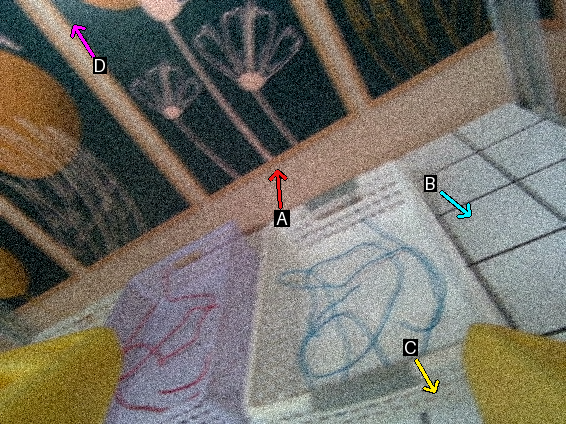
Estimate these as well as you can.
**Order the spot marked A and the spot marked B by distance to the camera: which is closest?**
the spot marked B

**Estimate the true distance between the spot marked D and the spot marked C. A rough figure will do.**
about 0.67 m

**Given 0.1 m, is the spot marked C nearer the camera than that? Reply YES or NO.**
NO

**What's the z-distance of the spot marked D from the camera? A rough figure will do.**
about 0.54 m

